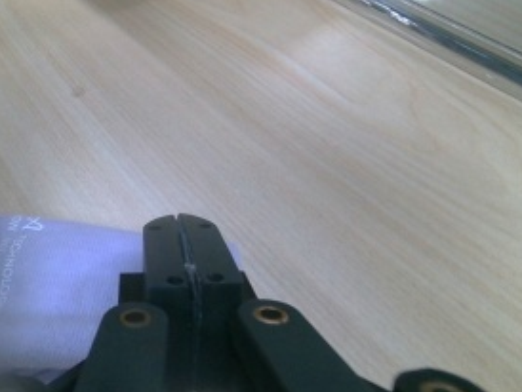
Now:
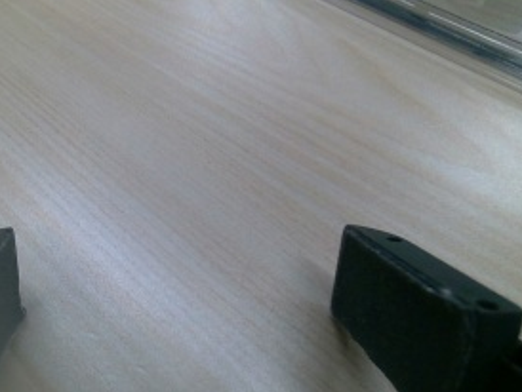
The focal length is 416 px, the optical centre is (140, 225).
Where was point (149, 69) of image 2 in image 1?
[346, 190]
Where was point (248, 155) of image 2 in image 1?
[465, 310]
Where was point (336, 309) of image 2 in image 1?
on the gripper
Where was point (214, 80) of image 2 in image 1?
[419, 211]
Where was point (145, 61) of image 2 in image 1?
[341, 180]
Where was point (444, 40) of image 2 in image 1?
out of view
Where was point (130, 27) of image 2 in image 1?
[322, 136]
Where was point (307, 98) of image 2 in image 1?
out of view
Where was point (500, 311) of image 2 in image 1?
on the gripper
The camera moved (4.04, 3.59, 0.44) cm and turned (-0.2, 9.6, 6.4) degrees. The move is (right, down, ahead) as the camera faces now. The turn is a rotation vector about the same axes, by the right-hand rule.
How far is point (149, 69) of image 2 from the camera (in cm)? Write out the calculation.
In image 1: (346, 190)
Lens distortion: small
Without the rotation = (346, 190) rotated by (0.2, -9.6, -6.4) degrees = (261, 173)
Disparity in x = 261 - 149 = 112 px
Pixels from centre = 261 - 140 = 121 px
Depth = (focal length * move right - pixels from centre * move ahead) / disparity = (416 * 4.04 - 121 * 0.44) / 112 = (1680.64 - 53.24) / 112 = 1627.4 / 112 = 14.5 cm
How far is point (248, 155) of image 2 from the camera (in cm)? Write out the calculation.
In image 1: (465, 310)
Lens distortion: small
Without the rotation = (465, 310) rotated by (0.2, -9.6, -6.4) degrees = (371, 270)
Disparity in x = 371 - 248 = 123 px
Pixels from centre = 371 - 140 = 231 px
Depth = (focal length * move right - pixels from centre * move ahead) / disparity = (416 * 4.04 - 231 * 0.44) / 123 = (1680.64 - 101.64) / 123 = 1579 / 123 = 12.8 cm
